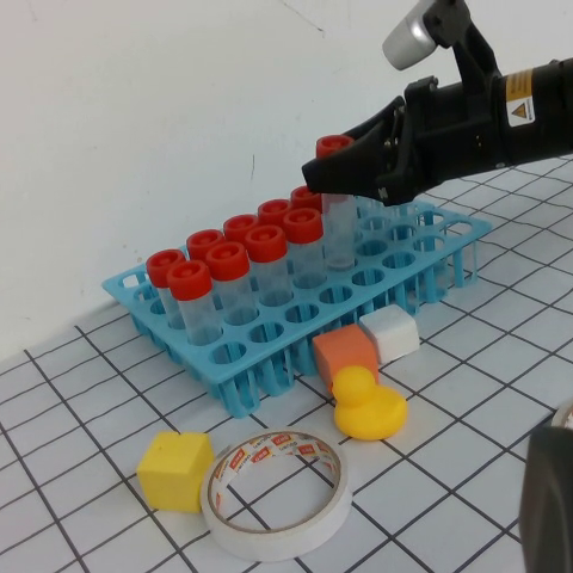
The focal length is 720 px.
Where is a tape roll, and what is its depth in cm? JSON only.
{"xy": [284, 543], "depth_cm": 39.6}
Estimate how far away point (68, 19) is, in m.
0.558
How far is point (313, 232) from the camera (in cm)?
52.8
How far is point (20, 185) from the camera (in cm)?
58.0
